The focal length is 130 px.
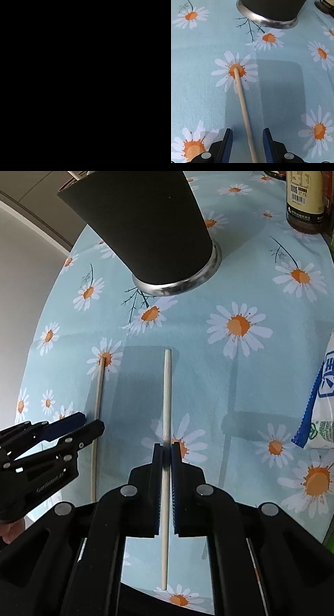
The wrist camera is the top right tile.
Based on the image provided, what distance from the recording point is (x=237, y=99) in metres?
0.138

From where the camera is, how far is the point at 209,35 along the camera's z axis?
0.165 m

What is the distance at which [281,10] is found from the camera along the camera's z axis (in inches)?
6.79

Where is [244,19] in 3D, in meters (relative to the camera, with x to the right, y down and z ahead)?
(-0.012, -0.103, 0.191)

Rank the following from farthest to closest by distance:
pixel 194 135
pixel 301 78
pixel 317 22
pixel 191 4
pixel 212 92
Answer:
pixel 317 22, pixel 191 4, pixel 301 78, pixel 212 92, pixel 194 135

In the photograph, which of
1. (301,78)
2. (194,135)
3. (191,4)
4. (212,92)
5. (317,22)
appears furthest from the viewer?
(317,22)

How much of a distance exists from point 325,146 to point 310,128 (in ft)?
0.132

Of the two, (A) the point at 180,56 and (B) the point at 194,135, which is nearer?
(B) the point at 194,135

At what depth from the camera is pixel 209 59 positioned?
0.494 ft

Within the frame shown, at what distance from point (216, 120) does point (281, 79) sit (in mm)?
94

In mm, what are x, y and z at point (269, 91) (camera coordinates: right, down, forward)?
(20, 12, 150)

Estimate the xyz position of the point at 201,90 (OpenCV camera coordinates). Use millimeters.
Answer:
(-58, 9, 134)

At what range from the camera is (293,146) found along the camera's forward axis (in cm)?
13.0

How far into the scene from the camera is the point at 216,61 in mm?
151

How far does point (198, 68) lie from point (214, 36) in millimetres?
55

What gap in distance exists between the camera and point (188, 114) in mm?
121

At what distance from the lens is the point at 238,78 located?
0.473ft

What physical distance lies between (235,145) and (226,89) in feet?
0.205

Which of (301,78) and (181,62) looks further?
(301,78)

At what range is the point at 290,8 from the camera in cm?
17.0

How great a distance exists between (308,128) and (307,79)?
68 mm

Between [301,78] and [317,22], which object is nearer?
[301,78]

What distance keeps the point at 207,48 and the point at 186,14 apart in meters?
0.095
